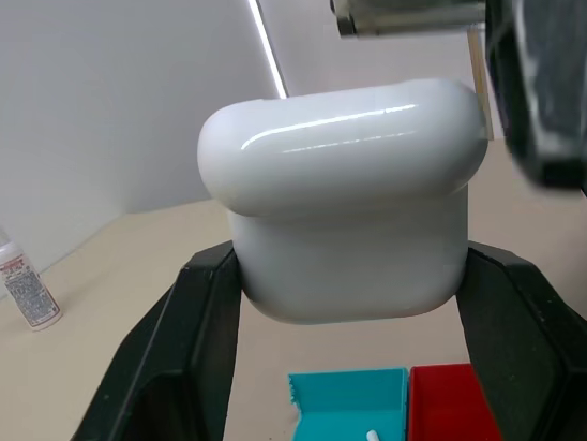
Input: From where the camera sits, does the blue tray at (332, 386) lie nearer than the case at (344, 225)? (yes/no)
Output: no
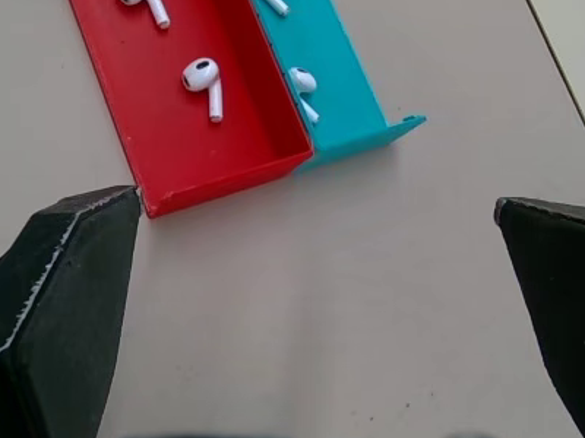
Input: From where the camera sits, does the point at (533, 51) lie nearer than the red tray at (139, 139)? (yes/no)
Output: no
